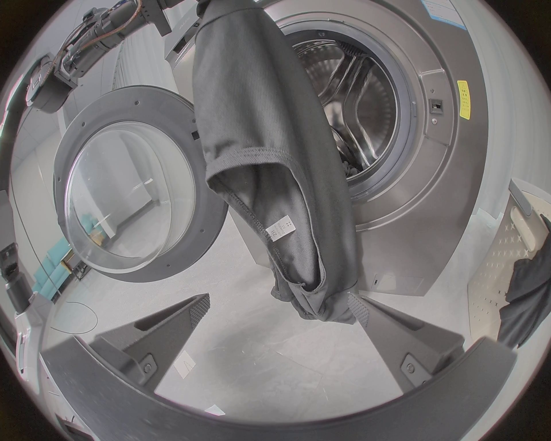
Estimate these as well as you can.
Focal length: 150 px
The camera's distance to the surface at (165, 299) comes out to 569 millimetres.
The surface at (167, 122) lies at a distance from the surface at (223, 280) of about 593 millimetres.
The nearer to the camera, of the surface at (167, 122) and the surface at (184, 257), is the surface at (167, 122).
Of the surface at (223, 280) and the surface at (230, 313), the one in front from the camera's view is the surface at (230, 313).
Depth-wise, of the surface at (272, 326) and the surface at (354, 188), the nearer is the surface at (354, 188).
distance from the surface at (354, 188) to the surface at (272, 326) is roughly 436 millimetres
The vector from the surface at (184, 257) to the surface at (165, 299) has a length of 492 millimetres.
